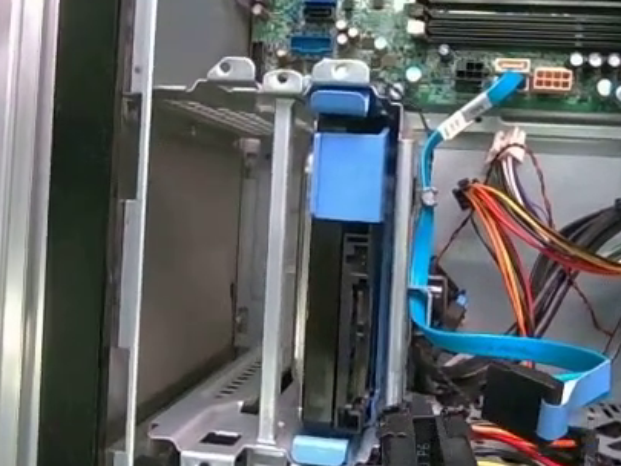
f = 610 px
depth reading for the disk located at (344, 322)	19.0 centimetres
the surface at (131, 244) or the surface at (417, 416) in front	The surface at (417, 416)
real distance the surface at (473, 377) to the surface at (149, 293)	14.1 centimetres
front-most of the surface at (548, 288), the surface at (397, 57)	The surface at (548, 288)
